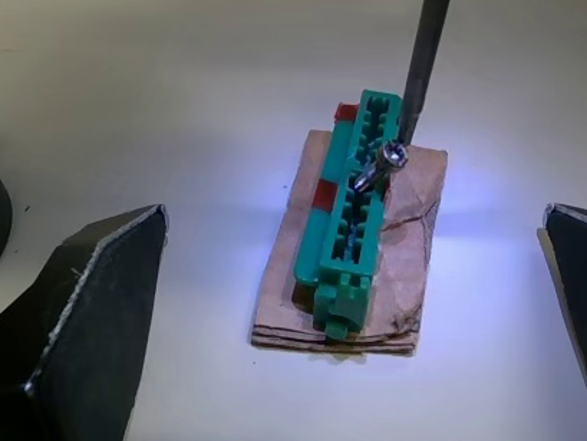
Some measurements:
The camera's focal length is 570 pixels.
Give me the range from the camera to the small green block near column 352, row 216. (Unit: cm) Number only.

9

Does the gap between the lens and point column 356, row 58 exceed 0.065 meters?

Yep.

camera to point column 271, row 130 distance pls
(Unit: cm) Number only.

12

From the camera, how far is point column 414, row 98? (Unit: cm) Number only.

9

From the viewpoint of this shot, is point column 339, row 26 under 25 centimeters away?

Yep.

